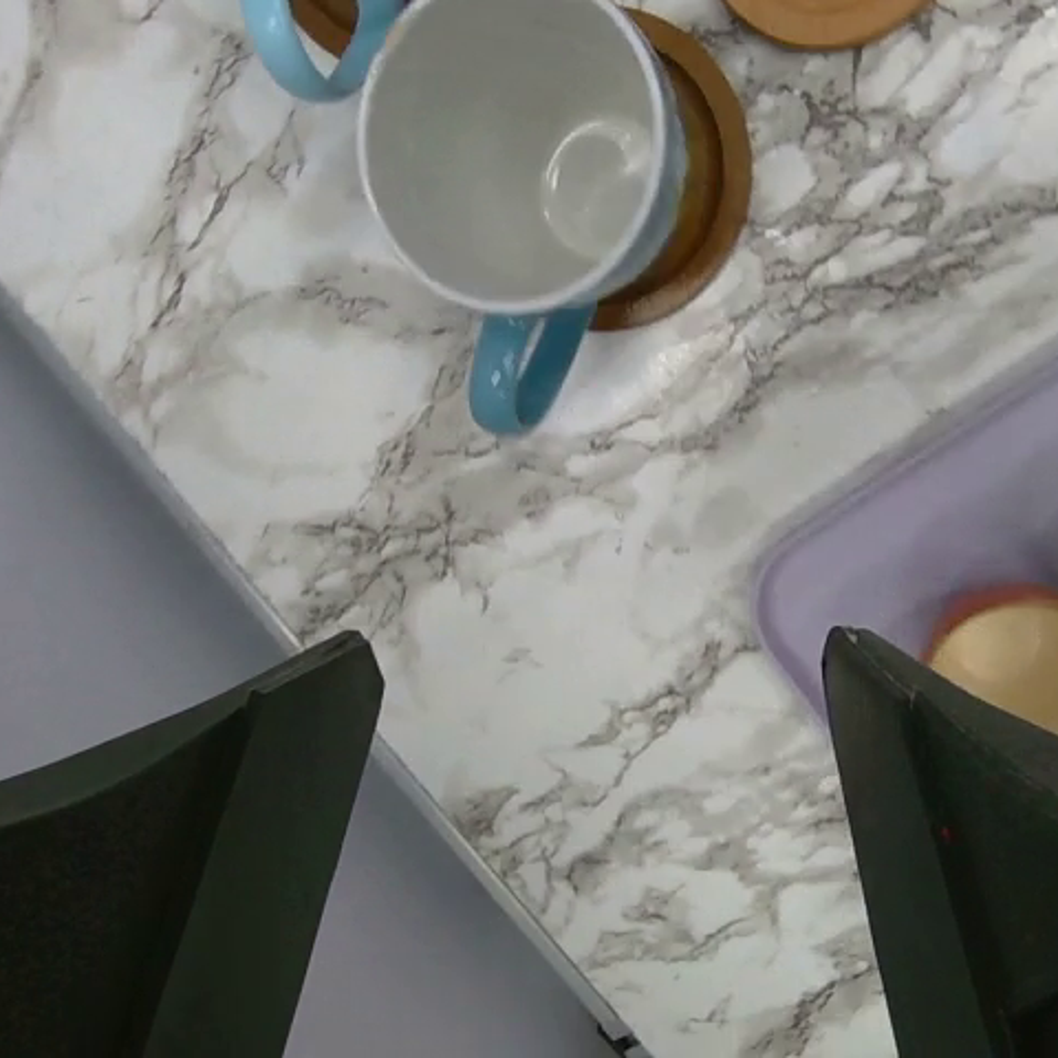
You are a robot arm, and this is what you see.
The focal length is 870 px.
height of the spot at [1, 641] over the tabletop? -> 0.086 metres
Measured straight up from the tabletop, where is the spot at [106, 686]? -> 0.064 metres
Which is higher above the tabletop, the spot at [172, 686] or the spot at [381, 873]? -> The spot at [172, 686]
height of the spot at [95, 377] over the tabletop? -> 0.000 metres
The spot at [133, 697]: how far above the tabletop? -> 0.057 metres
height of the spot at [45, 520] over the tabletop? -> 0.033 metres
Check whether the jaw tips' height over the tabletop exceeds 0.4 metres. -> No
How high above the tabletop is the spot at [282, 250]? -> 0.000 metres
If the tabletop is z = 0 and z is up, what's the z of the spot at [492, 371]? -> 0.097 metres
